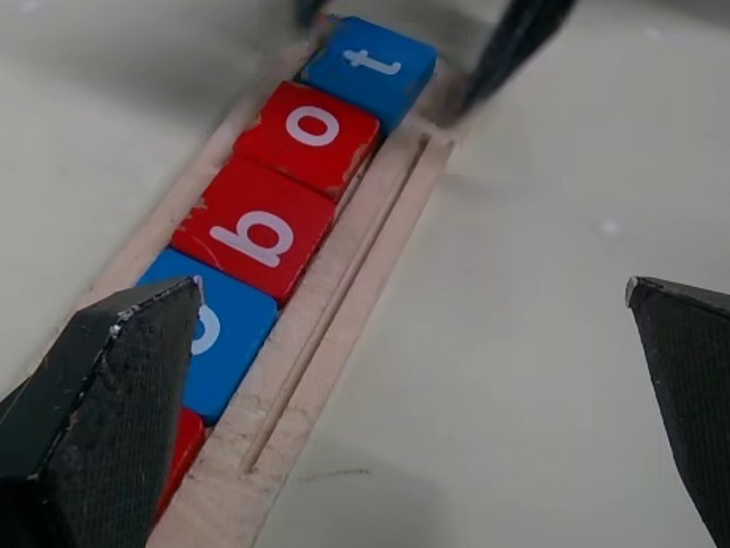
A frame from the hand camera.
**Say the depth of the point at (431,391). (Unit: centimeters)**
14.6

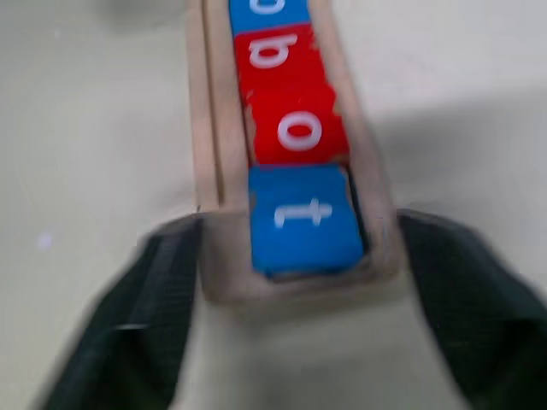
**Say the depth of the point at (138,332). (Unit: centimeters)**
6.0

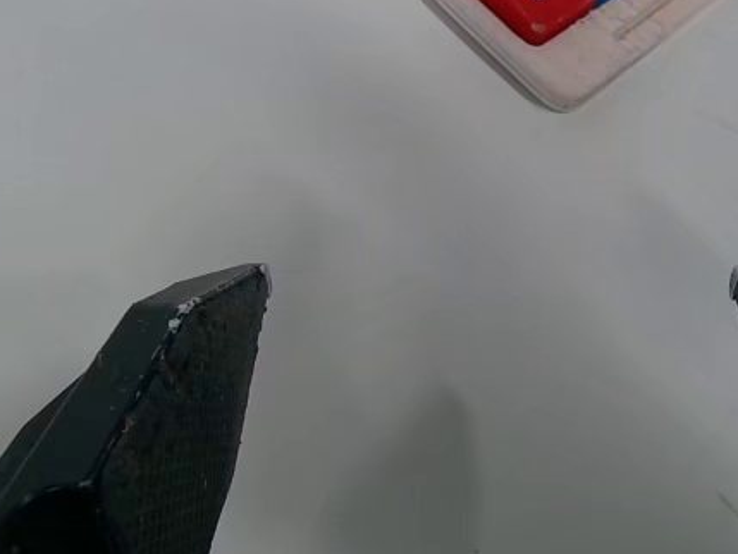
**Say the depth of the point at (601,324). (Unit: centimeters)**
14.5

